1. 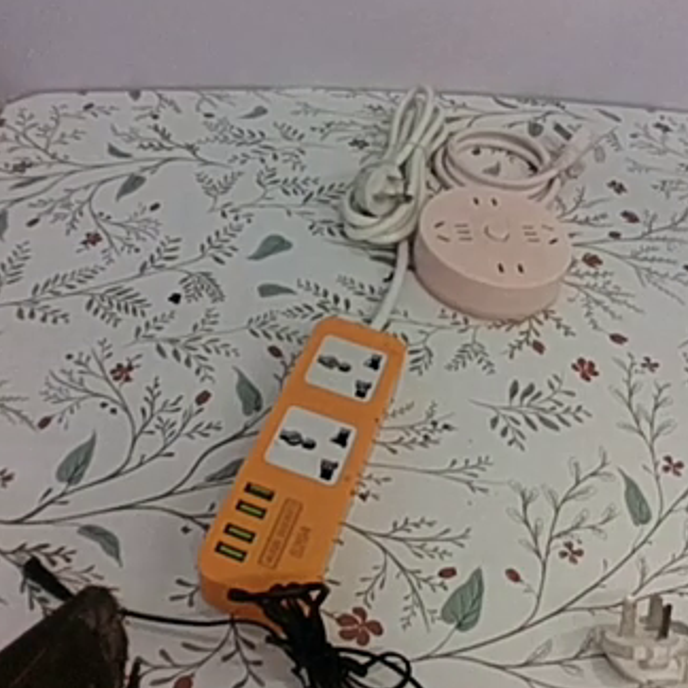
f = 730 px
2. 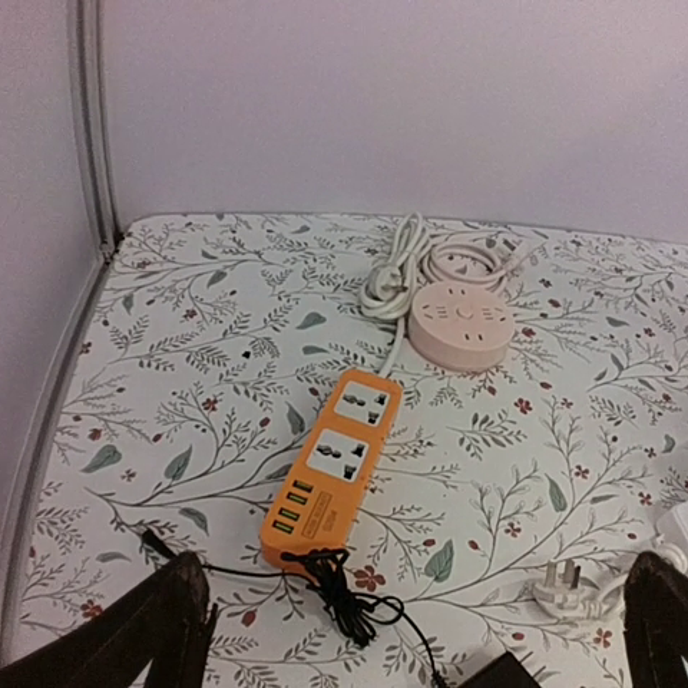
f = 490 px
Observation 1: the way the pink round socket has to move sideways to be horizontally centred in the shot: left.
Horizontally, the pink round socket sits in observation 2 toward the right.
